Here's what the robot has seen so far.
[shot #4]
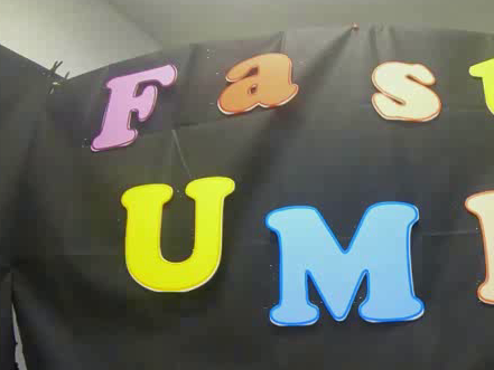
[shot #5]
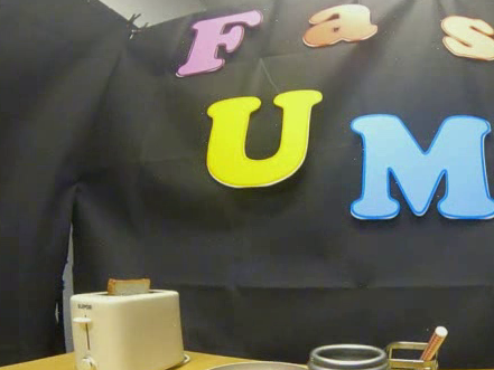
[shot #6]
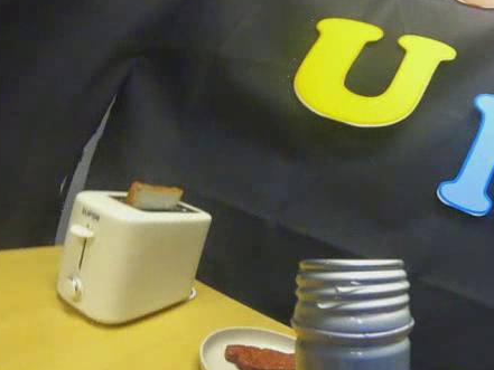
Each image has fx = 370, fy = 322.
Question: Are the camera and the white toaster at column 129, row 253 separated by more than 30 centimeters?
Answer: yes

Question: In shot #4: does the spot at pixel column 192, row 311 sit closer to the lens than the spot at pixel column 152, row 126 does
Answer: yes

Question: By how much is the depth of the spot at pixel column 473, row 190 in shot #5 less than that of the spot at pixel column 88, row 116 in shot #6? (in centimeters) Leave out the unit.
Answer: 25.7

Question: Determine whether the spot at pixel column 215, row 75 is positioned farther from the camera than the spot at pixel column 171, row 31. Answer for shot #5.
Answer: no

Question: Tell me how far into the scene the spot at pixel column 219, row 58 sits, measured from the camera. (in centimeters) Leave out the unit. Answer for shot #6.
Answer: 88.2

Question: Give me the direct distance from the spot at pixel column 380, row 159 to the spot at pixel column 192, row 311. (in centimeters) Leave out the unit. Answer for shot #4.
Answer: 59.7

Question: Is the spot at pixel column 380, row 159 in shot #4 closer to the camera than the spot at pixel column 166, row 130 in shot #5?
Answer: yes

